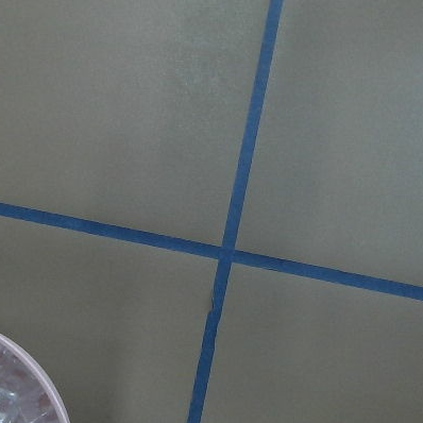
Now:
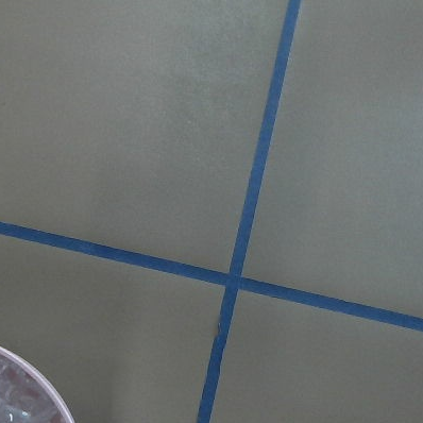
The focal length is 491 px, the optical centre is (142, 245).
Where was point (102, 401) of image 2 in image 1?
[94, 380]
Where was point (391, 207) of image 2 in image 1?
[390, 173]
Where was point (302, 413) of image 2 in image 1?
[300, 388]
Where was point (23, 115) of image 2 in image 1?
[5, 88]
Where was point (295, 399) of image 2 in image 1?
[293, 373]
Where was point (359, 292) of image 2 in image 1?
[358, 262]
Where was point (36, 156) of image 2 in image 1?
[19, 131]
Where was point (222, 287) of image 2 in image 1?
[215, 261]
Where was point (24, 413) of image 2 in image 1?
[11, 394]
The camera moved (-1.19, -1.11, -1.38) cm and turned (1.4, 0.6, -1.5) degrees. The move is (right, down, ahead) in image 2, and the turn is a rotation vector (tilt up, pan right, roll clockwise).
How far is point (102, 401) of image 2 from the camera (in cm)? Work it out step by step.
In image 1: (94, 380)
Lens distortion: small
Corrected for the turn = (94, 380) rotated by (-1.4, -0.6, 1.5) degrees = (85, 392)
Shift in x = 85 - 102 = -17 px
Pixels from centre = 85 - 142 = -57 px
Depth = (focal length · move right - pixels from centre · move ahead) / shift = (491 · (-1.19) - (-57) · (-1.38)) / (-17) = (-584.29 - 78.66) / (-17) = -662.95 / (-17) = 39.0 cm
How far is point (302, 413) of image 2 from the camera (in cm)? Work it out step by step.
In image 1: (300, 388)
Lens distortion: small
Corrected for the turn = (300, 388) rotated by (-1.4, -0.6, 1.5) degrees = (292, 405)
Shift in x = 292 - 302 = -10 px
Pixels from centre = 292 - 142 = 150 px
Depth = (focal length · move right - pixels from centre · move ahead) / shift = (491 · (-1.19) - 150 · (-1.38)) / (-10) = (-584.29 - (-207)) / (-10) = -377.29 / (-10) = 37.7 cm
